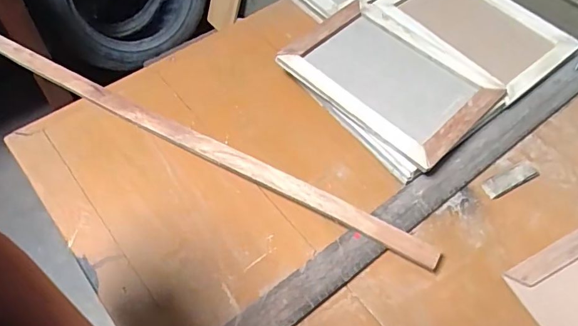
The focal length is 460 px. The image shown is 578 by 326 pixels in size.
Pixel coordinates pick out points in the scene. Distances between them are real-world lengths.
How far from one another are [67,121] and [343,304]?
19.29 inches

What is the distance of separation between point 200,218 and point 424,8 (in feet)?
1.89

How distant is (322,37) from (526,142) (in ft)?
1.18

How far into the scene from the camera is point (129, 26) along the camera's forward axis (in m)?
1.75

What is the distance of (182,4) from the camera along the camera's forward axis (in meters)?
1.70

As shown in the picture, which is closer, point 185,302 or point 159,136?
point 185,302

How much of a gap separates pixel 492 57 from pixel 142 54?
3.777 ft

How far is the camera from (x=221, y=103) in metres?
0.74

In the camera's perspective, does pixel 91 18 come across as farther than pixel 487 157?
Yes

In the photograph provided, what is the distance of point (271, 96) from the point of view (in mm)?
742

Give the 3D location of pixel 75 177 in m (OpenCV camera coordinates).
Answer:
(-0.302, 0.021, 0.636)

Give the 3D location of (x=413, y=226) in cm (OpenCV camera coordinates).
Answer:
(16.7, 8.5, 62.0)

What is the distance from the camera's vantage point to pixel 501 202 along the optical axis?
0.66m

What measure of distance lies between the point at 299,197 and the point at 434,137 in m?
0.21

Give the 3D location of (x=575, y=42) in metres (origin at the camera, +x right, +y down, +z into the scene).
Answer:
(0.471, -0.198, 0.764)

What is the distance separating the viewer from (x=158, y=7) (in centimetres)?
176.4

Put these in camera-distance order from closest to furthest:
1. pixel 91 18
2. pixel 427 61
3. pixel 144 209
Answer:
pixel 144 209 → pixel 427 61 → pixel 91 18

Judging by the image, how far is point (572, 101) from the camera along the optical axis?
75.5 centimetres

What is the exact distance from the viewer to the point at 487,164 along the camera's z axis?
679 millimetres

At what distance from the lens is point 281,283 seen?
1.860 ft

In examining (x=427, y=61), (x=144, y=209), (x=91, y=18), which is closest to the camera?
(x=144, y=209)

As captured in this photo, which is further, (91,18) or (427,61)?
(91,18)

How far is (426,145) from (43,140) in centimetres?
56.5
